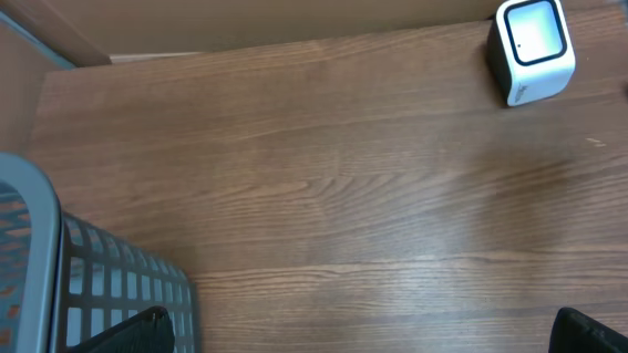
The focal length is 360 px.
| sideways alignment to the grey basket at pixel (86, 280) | 0.21 metres to the left. |
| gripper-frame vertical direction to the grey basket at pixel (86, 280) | Down. |
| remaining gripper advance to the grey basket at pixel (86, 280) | 0.15 metres. |
